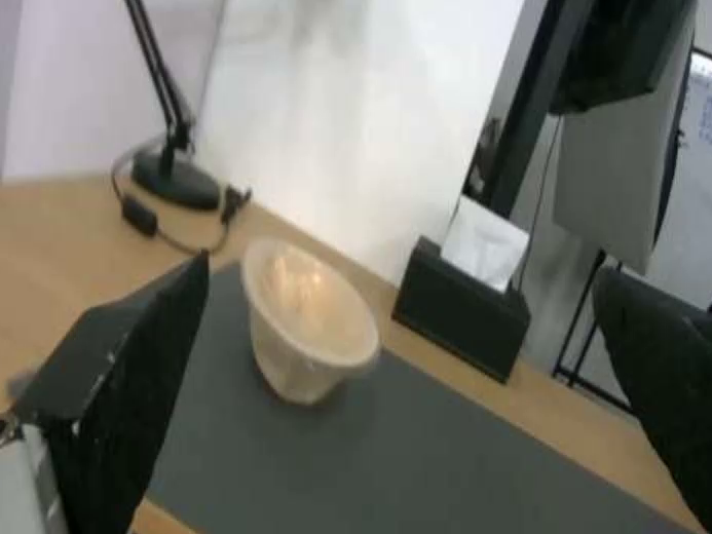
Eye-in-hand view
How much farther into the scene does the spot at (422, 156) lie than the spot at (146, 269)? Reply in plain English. Relative to the camera, the spot at (422, 156) is deeper than the spot at (146, 269) by 32.2 cm.
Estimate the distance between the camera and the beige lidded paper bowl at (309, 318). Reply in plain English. From where the picture was taken, the beige lidded paper bowl at (309, 318) is about 57.4 cm away.
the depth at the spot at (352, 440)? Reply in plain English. The distance between the lens and the spot at (352, 440) is 48.3 cm.
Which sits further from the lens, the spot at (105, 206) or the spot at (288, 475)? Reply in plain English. Of the spot at (288, 475) and the spot at (105, 206), the more remote from the camera is the spot at (105, 206).
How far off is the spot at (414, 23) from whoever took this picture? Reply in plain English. The depth of the spot at (414, 23) is 88.1 cm.
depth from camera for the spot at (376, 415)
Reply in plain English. The range from the camera to the spot at (376, 415) is 53.7 cm.
